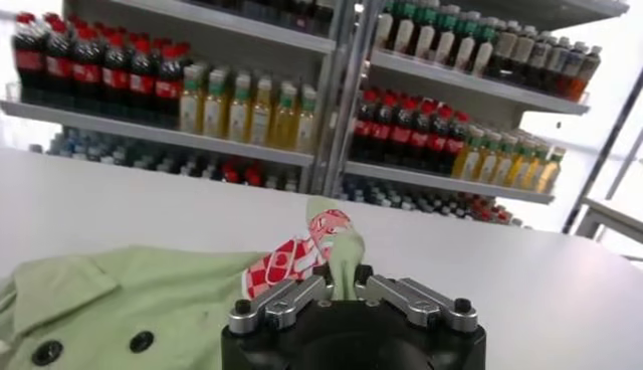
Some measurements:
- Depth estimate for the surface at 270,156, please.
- 1048 mm
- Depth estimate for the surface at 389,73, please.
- 1364 mm
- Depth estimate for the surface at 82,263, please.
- 296 mm
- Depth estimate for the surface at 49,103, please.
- 935 mm
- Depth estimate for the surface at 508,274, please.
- 473 mm
